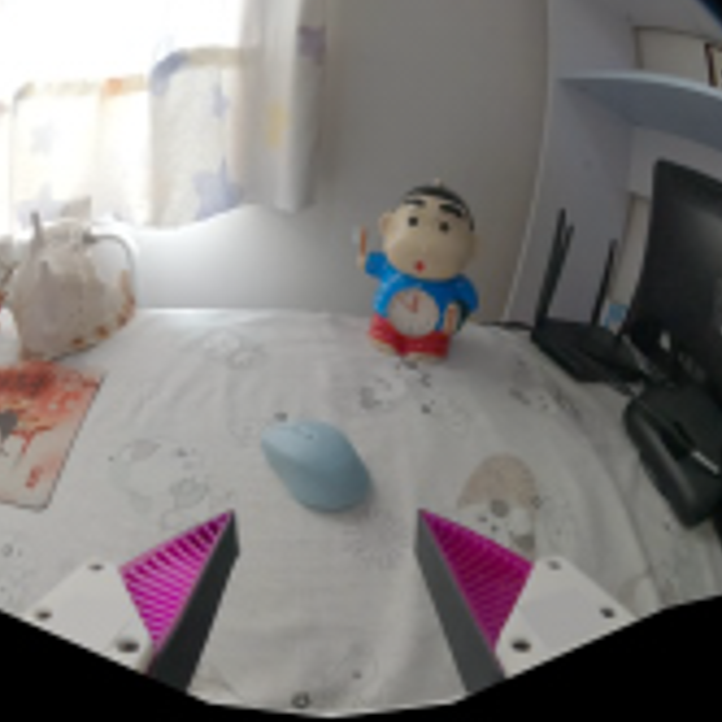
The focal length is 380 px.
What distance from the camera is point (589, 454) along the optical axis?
373 millimetres

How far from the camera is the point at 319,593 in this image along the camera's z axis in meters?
0.219

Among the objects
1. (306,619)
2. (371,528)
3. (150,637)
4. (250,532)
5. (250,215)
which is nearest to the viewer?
(150,637)

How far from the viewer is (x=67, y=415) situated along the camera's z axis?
0.302 m

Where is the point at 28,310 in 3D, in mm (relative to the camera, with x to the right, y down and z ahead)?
(-407, -67, 329)

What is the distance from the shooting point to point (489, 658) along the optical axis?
0.061m

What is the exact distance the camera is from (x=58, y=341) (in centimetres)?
36.2

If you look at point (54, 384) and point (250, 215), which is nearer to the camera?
point (54, 384)

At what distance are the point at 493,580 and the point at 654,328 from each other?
1.788ft

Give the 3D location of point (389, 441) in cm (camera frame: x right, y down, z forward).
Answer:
(2.8, 7.6, 35.8)

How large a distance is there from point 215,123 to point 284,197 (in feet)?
0.608

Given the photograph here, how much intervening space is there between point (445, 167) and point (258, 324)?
1.579 ft

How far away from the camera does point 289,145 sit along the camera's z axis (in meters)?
0.553

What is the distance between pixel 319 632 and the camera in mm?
194

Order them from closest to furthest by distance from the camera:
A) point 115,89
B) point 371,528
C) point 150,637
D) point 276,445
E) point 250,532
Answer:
1. point 150,637
2. point 250,532
3. point 371,528
4. point 276,445
5. point 115,89

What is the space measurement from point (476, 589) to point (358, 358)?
0.390 meters

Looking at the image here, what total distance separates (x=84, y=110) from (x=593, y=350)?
1.053 m

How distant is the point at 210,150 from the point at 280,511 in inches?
22.05

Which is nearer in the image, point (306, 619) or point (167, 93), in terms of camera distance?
point (306, 619)

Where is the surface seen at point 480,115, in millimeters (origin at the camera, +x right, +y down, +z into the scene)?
(247, -486, 610)

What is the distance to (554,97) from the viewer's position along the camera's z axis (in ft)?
1.820

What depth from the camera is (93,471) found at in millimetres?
258
